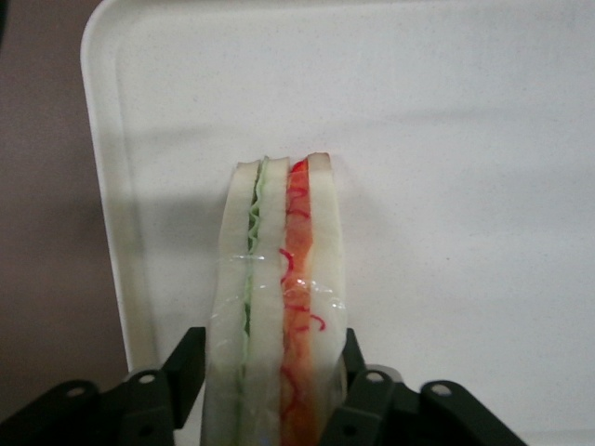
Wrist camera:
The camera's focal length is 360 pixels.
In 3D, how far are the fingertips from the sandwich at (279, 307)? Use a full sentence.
Measured at the fingertips, my distance to the sandwich at (279, 307) is 1.5 inches.

